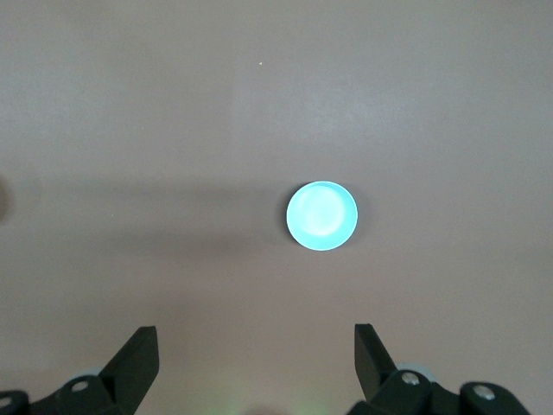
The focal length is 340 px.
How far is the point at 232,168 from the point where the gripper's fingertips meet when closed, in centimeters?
44.9

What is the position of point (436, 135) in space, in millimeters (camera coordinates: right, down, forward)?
(272, -126, 571)

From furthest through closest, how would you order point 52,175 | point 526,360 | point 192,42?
1. point 526,360
2. point 52,175
3. point 192,42

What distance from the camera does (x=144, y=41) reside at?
549 millimetres

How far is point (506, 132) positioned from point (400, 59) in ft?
0.73

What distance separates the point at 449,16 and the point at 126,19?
52.6 cm

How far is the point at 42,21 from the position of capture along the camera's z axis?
1.787 ft

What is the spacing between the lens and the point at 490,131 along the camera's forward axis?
1.865 ft

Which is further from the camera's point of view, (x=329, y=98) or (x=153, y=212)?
(x=153, y=212)

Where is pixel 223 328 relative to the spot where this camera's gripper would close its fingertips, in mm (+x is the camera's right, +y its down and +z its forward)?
(-96, 171, 481)

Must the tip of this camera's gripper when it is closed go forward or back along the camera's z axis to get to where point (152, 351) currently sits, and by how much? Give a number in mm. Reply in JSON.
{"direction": "back", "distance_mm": 18}

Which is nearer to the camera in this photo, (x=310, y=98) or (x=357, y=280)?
(x=310, y=98)

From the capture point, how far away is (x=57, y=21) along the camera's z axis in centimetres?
54.5

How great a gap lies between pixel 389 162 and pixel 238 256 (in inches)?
12.45

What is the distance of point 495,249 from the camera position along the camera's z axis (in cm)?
60.8

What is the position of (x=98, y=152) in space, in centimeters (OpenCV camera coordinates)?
(-31.8, -9.9, 58.4)

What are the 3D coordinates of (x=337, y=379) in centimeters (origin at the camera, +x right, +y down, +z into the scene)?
(11.7, 33.9, 66.2)

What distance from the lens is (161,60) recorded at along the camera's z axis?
1.819ft

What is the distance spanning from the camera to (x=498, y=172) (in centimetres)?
58.1

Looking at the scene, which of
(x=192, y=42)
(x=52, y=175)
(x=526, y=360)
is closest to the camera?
(x=192, y=42)

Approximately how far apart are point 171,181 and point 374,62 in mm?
402

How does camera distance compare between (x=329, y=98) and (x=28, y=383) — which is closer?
(x=329, y=98)

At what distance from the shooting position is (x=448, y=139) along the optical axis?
0.57 metres

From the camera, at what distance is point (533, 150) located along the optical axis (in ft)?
1.88

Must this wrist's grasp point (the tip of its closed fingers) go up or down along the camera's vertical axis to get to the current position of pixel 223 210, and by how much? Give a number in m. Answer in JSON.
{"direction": "up", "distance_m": 0.057}

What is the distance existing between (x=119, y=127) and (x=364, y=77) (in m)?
0.43

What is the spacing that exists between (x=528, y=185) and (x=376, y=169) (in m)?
0.27
